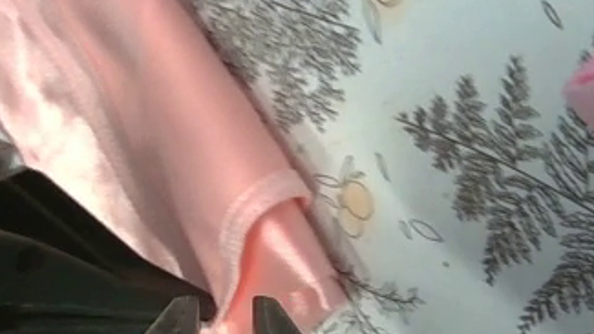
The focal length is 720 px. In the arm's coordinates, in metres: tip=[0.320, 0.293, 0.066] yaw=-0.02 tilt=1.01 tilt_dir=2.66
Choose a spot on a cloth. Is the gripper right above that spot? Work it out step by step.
Cloth: at (94, 68)
Spot straight below the gripper: (391, 247)
Error right in the picture ≈ -0.141 m
Error up in the picture ≈ 0.013 m
Picture right, in the arm's axes = (cos(yaw), sin(yaw)) = (cos(-0.02), sin(-0.02)) = (1.000, -0.020)
Picture up, in the arm's axes = (-sin(yaw), cos(yaw)) = (0.020, 1.000)
Move = error right × picture right + error up × picture up = -0.141 × (1.000, -0.020) + 0.013 × (0.020, 1.000) = (-0.141, 0.016) m
New position = tip + move = (0.320, 0.293) + (-0.141, 0.016) = (0.179, 0.309) m
Length of the move = √((-0.141)² + 0.016²) = 0.142 m
Lined up (within 0.02 m)? 0.142 ≥ 0.02, so no
